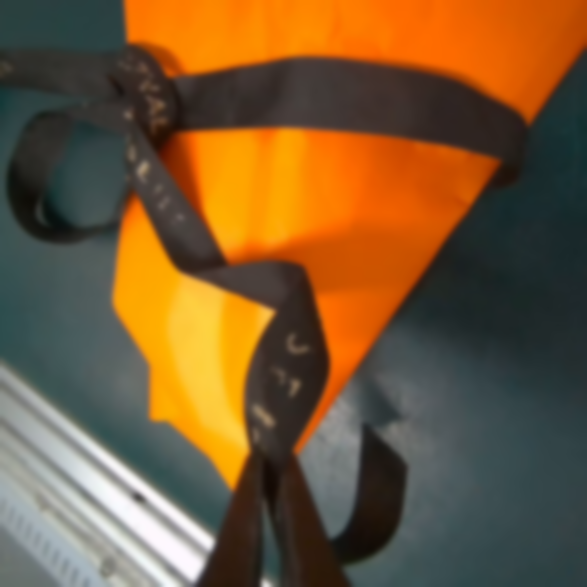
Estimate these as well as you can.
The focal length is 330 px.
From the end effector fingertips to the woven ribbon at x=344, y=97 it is 13.5 cm.
